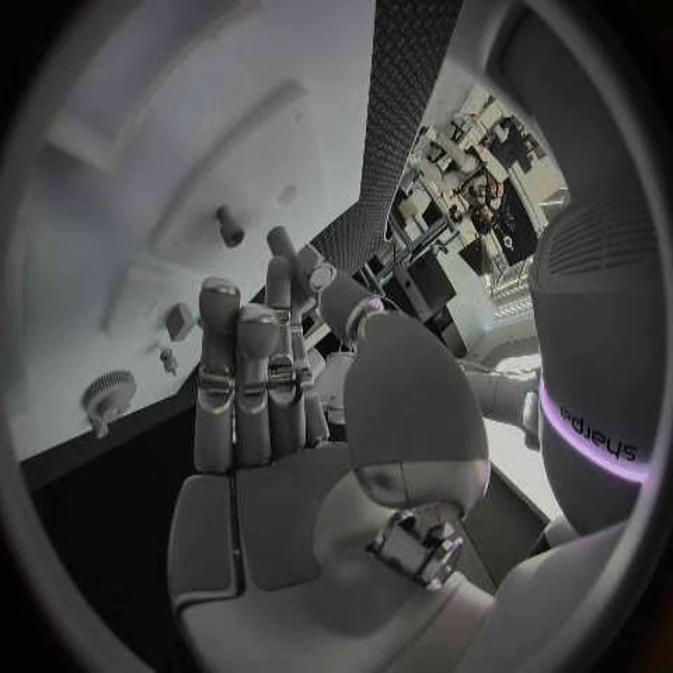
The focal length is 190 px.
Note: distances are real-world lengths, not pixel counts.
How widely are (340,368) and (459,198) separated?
113.96 inches

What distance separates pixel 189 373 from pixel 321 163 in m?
0.31

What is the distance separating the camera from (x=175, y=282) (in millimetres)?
107

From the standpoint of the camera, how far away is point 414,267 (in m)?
1.14

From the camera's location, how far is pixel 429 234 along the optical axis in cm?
101.9

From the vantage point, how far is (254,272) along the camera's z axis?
0.19 m

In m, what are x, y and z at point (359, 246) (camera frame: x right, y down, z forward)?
(0.062, -0.162, 0.402)

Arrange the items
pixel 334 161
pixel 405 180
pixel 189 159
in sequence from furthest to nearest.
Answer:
pixel 405 180
pixel 334 161
pixel 189 159

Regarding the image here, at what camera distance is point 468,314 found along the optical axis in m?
3.16

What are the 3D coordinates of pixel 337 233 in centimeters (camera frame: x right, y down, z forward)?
(0.8, -12.4, 26.7)

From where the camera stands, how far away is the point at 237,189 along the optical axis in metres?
0.09

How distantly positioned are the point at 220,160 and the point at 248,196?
1.33 inches

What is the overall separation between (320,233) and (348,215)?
50 millimetres

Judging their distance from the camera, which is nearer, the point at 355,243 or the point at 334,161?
the point at 334,161

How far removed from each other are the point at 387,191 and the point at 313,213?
0.16 m

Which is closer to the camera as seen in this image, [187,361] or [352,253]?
[187,361]

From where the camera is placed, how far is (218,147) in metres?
0.06

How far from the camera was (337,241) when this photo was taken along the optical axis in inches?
11.58

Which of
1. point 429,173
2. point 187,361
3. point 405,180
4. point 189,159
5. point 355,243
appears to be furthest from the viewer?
point 429,173

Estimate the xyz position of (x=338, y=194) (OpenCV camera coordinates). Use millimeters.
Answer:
(7, -121, 179)

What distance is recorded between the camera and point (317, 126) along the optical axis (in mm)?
92

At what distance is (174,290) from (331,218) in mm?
181

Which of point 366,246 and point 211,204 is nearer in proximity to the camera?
point 211,204
